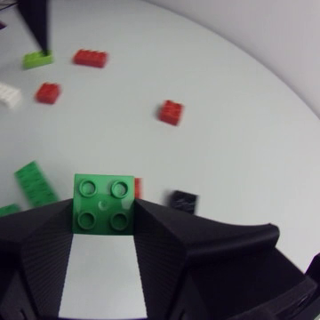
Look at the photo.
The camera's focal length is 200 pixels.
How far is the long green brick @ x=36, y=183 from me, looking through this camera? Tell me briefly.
Estimated at 199 millimeters.
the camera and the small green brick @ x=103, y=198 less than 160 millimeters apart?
yes
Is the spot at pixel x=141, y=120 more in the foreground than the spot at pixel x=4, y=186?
no
